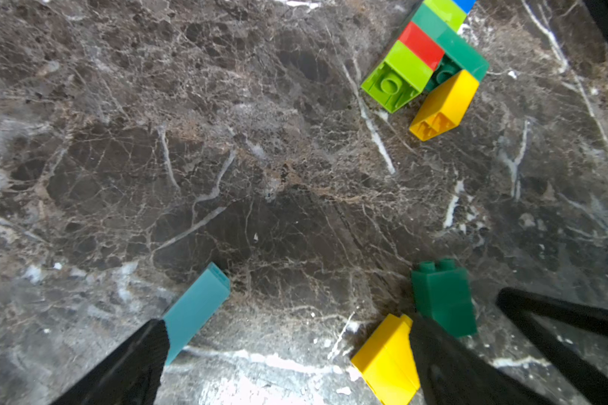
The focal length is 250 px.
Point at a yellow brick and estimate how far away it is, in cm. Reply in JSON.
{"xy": [447, 103], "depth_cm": 16.4}
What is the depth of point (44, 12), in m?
0.151
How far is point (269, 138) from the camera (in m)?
0.169
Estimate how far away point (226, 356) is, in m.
0.143
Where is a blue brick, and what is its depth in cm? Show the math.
Pixel: (205, 296)
Opposite edges: (176, 301), (203, 325)
Span in the image = sqrt((203 - 176)^2 + (325 - 301)^2) = 36 px
True span ≈ 1.6 cm
Distance from the camera = focal length * true span / span in the image = 250 * 1.6 / 36 = 11.1 cm
